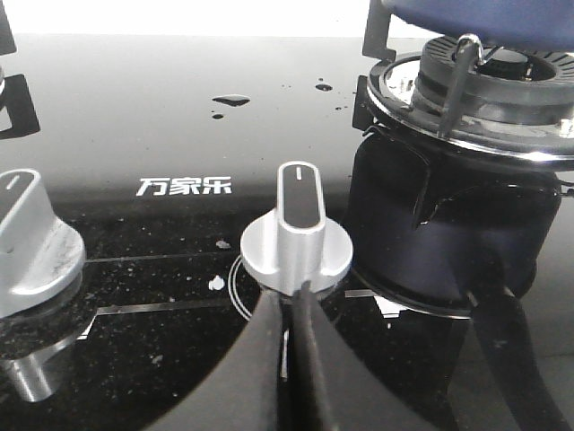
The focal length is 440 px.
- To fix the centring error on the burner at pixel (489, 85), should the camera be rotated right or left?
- right
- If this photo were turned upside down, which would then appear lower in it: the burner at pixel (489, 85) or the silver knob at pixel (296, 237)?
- the burner
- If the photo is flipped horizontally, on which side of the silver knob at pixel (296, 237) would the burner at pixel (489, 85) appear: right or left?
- left
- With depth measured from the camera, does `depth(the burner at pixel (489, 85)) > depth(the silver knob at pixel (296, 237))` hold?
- yes
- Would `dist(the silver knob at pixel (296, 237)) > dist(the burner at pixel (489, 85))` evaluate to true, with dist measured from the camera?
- no
